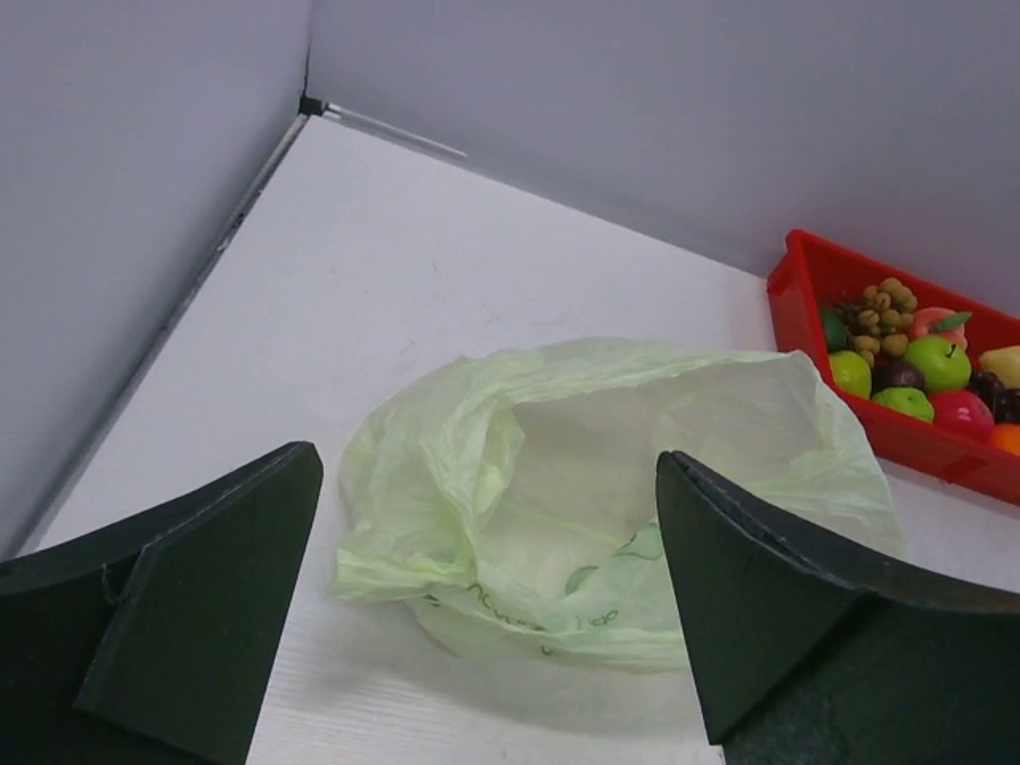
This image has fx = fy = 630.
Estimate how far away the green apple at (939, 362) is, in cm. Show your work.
Real size ≈ 7.3 cm
Edges: (922, 336), (957, 388)
Size in pixels = √((957 − 922)² + (388 − 336)²) = 63 px
Distance from the camera = focal length × real size / size in pixels = 630 × 7.3 / 63 = 73.0 cm
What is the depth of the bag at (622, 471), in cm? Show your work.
Real size ≈ 19.8 cm
Edges: (612, 663), (629, 342)
Size in pixels = √((629 − 612)² + (663 − 342)²) = 321 px
Distance from the camera = focal length × real size / size in pixels = 630 × 19.8 / 321 = 38.9 cm
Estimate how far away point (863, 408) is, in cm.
63.4
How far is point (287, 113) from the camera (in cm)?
73.7
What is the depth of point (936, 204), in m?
0.78
